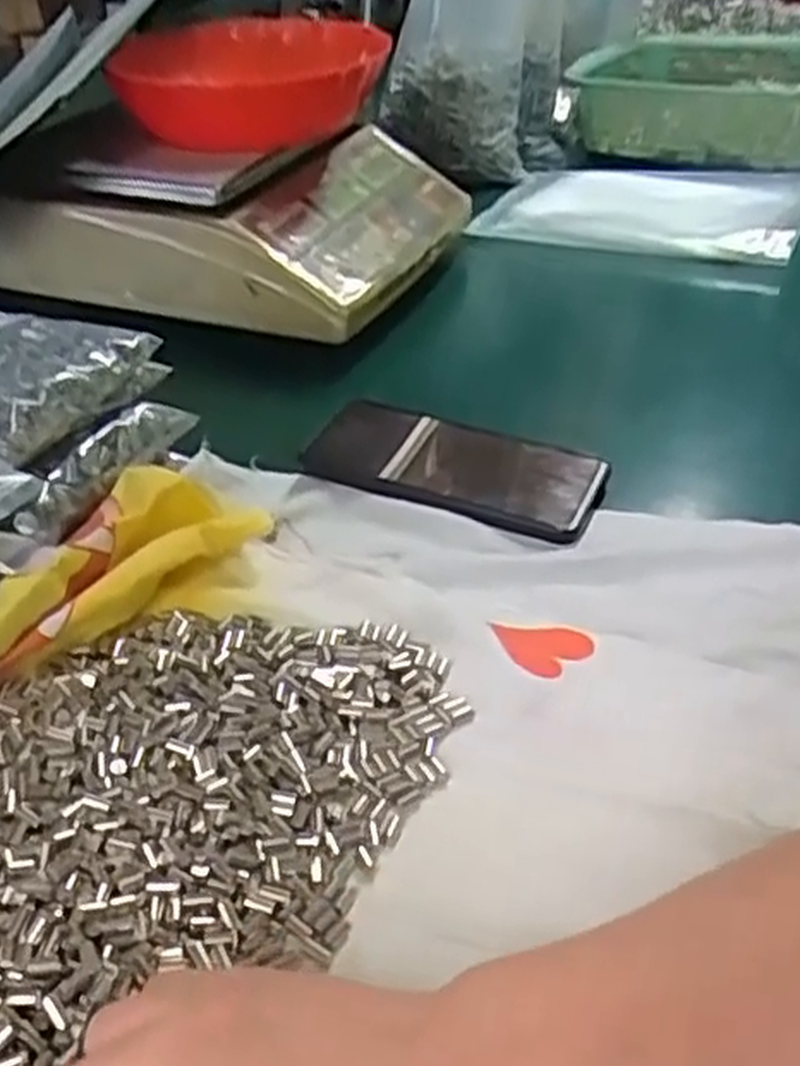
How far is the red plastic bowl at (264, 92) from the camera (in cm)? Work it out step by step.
Edges: (105, 76), (385, 65)
True size ≈ 21.9 cm
Apparent size = sqrt((385 - 105)^2 + (76 - 65)^2) = 280 px
Focal length ≈ 990 px
Depth = focal length * true size / apparent size = 990 * 21.9 / 280 = 77.4 cm
